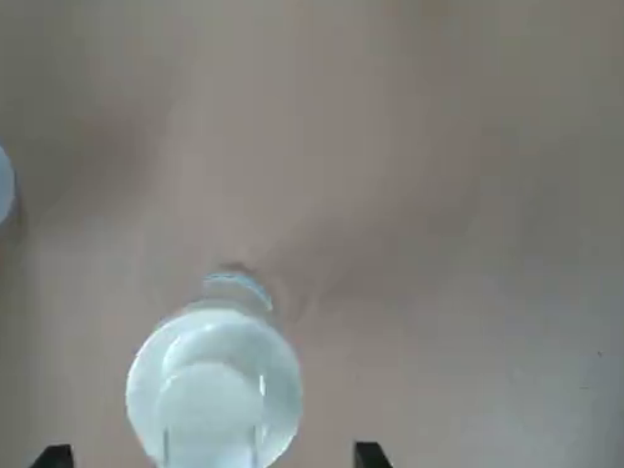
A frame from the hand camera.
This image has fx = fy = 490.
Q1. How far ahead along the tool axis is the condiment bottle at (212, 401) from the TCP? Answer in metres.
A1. 0.009 m

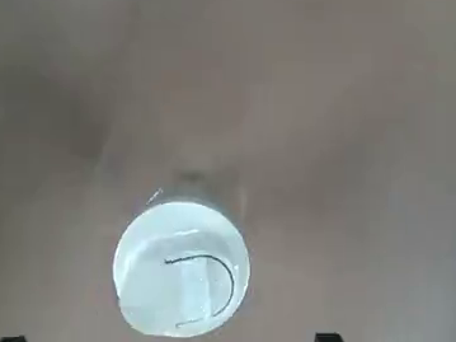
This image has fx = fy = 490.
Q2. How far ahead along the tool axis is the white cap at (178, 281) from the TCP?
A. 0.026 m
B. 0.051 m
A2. A

